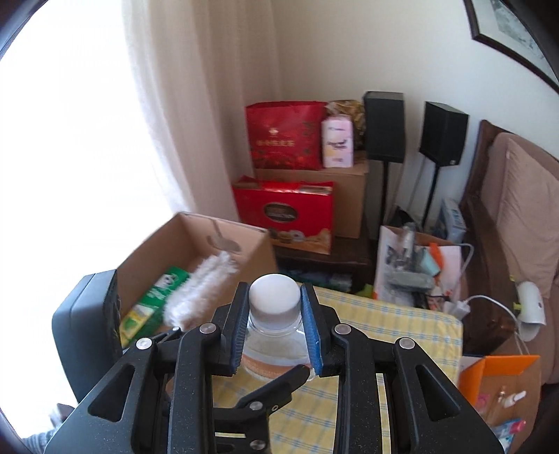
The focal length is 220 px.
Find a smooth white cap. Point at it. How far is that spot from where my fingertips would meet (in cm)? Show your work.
Where the fingertips would meet: at (275, 291), depth ≈ 12.9 cm
Smooth white cap: at (274, 295), depth ≈ 10.5 cm
Forward = object depth − fingertip depth = 10.5 − 12.9 = -2.4 cm
Right of the fingertips ≈ -0.1 cm
Down from the fingertips ≈ -0.5 cm
Distance = √(forward² + right² + down²) = √((-2.4)² + (-0.1)² + (-0.5)²) = 2.5 cm
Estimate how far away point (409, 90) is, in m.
0.596
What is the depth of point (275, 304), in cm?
10.1
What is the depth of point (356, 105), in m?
0.659
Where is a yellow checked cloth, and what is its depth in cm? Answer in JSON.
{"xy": [387, 319], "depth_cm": 33.8}
